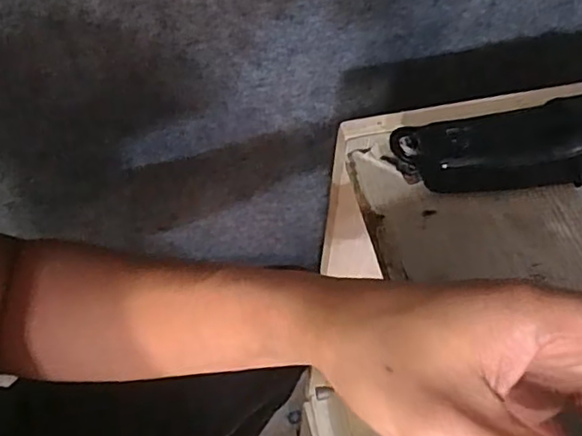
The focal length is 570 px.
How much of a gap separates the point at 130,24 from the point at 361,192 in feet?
0.69

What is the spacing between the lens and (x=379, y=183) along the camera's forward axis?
1.082 ft

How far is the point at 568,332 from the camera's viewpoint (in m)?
0.20

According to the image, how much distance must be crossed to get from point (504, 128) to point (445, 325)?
5.61 inches

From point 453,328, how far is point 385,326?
2.5 centimetres

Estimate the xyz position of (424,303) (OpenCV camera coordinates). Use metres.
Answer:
(0.050, 0.032, 0.222)

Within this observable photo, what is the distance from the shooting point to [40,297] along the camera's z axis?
1.148 feet

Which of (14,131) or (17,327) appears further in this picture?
(14,131)

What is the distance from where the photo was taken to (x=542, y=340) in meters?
0.20

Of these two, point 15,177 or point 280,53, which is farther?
point 15,177

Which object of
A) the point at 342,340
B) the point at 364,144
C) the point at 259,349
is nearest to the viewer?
the point at 342,340

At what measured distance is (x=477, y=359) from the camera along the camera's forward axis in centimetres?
20.9

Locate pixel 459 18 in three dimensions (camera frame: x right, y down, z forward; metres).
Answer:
(0.140, -0.167, 0.471)

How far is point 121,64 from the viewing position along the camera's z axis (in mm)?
426

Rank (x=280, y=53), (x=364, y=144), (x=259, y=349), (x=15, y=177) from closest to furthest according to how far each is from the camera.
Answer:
1. (x=259, y=349)
2. (x=364, y=144)
3. (x=280, y=53)
4. (x=15, y=177)

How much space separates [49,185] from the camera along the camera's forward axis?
0.53 m

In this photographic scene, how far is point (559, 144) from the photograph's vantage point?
30.0 cm

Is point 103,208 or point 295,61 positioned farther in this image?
point 103,208

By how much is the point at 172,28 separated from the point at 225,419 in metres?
0.41

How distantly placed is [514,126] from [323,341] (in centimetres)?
16.5

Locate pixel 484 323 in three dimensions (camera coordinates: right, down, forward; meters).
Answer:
(0.068, 0.036, 0.209)

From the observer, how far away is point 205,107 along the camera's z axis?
0.49 metres

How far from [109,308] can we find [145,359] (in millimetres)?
36
